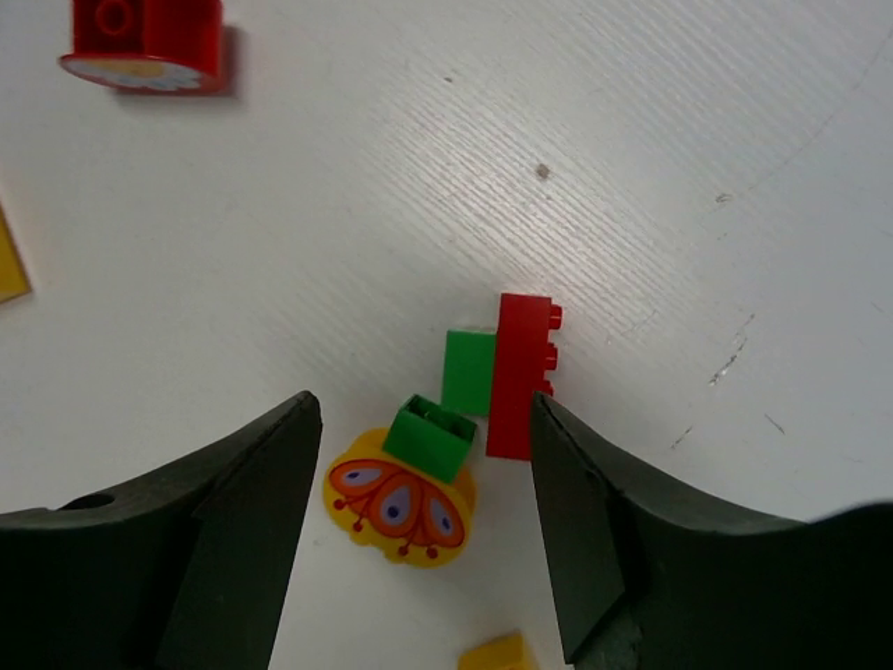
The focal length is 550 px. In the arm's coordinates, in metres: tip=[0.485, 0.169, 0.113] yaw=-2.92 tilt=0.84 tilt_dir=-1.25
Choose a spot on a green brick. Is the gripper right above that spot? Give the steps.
Green brick: at (429, 438)
Going straight down, the gripper lands at: (448, 377)
Gap right in the image ~ -0.008 m
Gap up in the image ~ -0.025 m
Image right, in the arm's axes = (cos(yaw), sin(yaw)) = (cos(-2.92), sin(-2.92)) = (-0.976, -0.220)
Image up, in the arm's axes = (-sin(yaw), cos(yaw)) = (0.220, -0.976)
Move = gap right * image right + gap up * image up = -0.008 * (-0.976, -0.220) + (-0.025) * (0.220, -0.976) = (0.002, 0.026) m
Target = tip + move = (0.485, 0.169) + (0.002, 0.026) = (0.487, 0.195) m
Distance to move = sqrt(0.002**2 + 0.026**2) = 0.026 m
Lined up (within 0.02 m)? 0.026 >= 0.02, so no
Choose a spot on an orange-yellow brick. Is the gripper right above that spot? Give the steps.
Orange-yellow brick: at (497, 649)
Going straight down, the gripper lands at: (448, 377)
Gap right in the image ~ 0.020 m
Gap up in the image ~ -0.126 m
Image right, in the arm's axes = (cos(yaw), sin(yaw)) = (cos(-2.92), sin(-2.92)) = (-0.976, -0.220)
Image up, in the arm's axes = (-sin(yaw), cos(yaw)) = (0.220, -0.976)
Move = gap right * image right + gap up * image up = 0.020 * (-0.976, -0.220) + (-0.126) * (0.220, -0.976) = (-0.047, 0.119) m
Target = tip + move = (0.485, 0.169) + (-0.047, 0.119) = (0.438, 0.288) m
Distance to move = sqrt((-0.047)**2 + 0.119**2) = 0.128 m
Lined up (within 0.02 m)? 0.128 >= 0.02, so no
